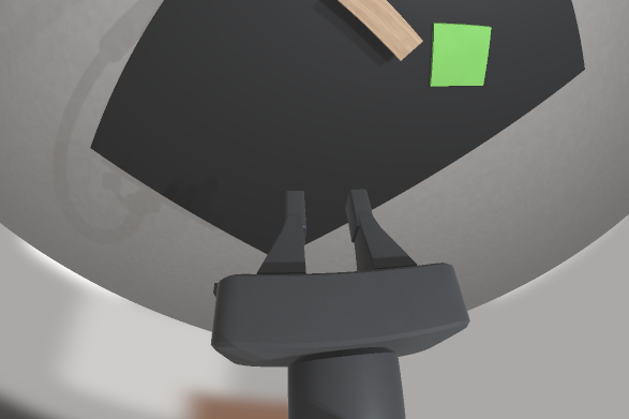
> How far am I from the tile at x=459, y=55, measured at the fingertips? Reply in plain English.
It's 0.362 m.
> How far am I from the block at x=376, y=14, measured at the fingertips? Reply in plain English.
It's 0.271 m.
